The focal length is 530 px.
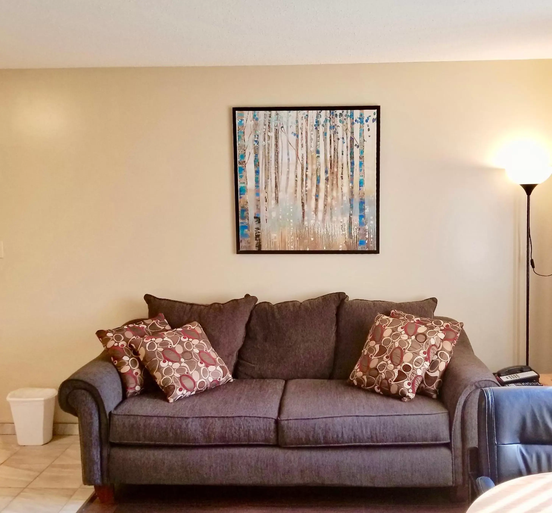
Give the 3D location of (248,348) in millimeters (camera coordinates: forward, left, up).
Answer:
(3291, 173, -570)

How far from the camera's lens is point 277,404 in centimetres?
282

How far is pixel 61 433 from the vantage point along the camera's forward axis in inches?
144

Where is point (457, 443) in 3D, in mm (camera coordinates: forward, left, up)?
(2623, -894, -920)

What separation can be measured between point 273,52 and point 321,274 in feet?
4.71

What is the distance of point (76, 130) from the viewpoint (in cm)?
356

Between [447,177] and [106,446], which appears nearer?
[106,446]

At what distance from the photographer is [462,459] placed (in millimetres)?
2617

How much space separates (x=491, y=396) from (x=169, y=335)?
1805 millimetres

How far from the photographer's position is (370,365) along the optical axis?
2.91m

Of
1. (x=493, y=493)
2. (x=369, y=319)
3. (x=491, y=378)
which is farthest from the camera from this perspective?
(x=369, y=319)

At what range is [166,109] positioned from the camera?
3.53 metres

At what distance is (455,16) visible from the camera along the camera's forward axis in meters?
2.65

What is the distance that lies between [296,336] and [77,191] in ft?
5.78

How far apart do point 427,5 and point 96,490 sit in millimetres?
2915

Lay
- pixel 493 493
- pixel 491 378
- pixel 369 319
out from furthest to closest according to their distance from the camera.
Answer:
pixel 369 319 > pixel 491 378 > pixel 493 493

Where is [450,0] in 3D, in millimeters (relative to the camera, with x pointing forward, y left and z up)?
(2461, -806, 1183)

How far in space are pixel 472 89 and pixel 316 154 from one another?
1086mm

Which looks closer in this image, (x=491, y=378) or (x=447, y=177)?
(x=491, y=378)

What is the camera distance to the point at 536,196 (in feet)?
11.4

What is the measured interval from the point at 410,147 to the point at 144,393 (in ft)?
7.37

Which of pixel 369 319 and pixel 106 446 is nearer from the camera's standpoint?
pixel 106 446

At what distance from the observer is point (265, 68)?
3.48m
